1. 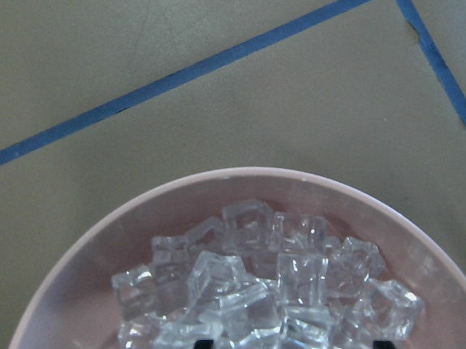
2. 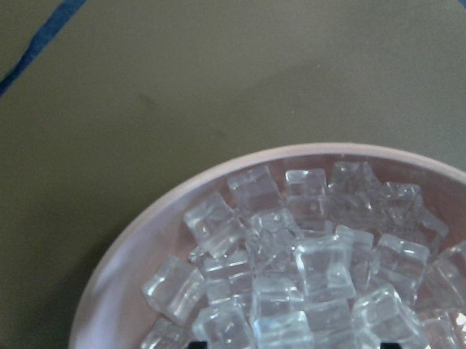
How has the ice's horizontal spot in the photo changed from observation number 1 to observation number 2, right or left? left
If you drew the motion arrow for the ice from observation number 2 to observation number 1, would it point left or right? right
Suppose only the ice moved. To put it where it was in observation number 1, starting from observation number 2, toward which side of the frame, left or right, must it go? right
